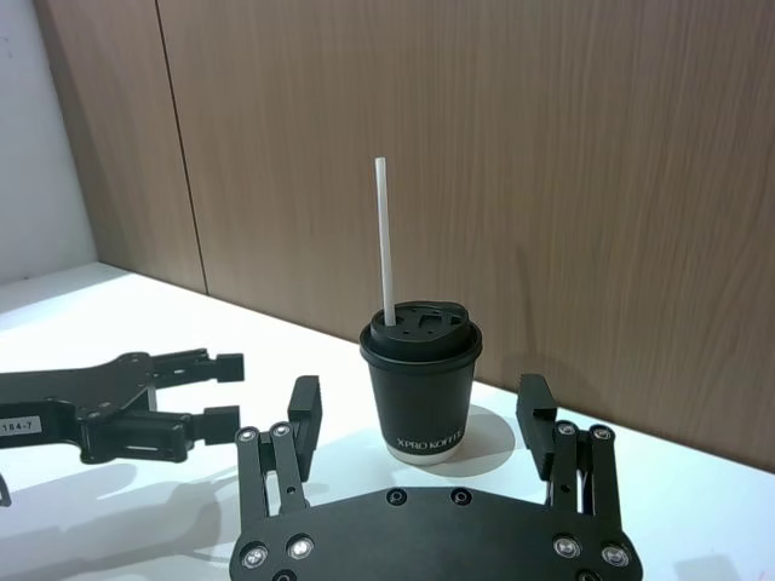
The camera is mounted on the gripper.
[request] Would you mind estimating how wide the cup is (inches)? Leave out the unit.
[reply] 2.8
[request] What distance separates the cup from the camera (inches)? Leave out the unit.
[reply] 12.6
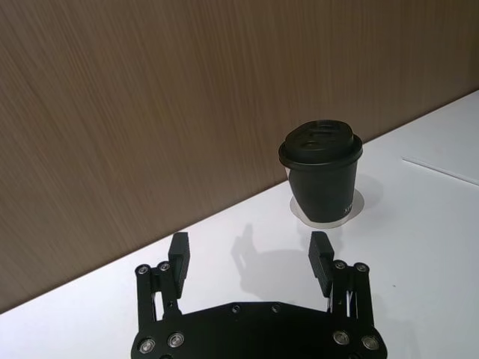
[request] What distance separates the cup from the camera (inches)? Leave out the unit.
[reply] 11.4
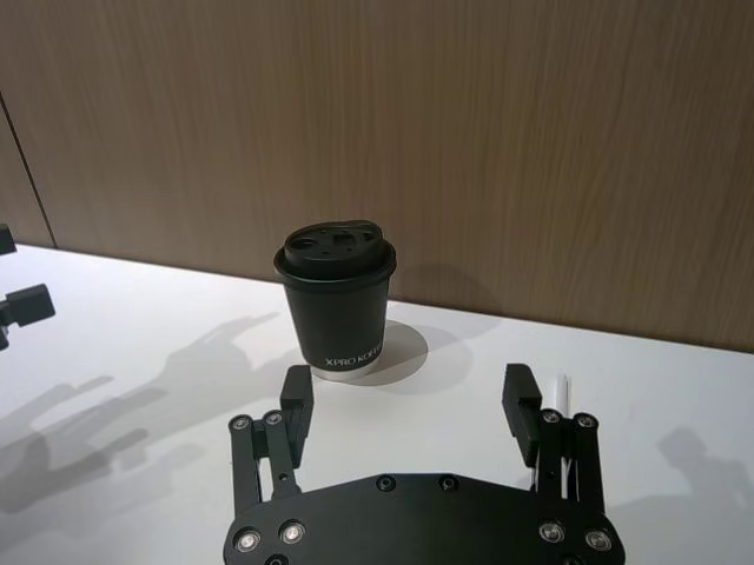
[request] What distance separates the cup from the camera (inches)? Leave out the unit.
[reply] 12.3
